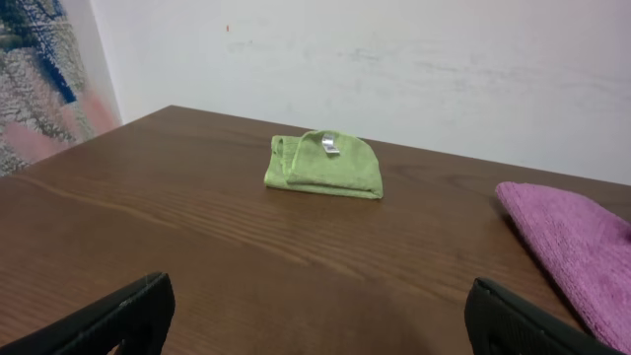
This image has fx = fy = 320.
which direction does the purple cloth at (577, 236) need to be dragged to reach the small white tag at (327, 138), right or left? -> left
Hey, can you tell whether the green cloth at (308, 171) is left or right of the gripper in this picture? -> left
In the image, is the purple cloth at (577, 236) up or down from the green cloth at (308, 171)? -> down
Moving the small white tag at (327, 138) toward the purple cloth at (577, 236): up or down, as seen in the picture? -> down
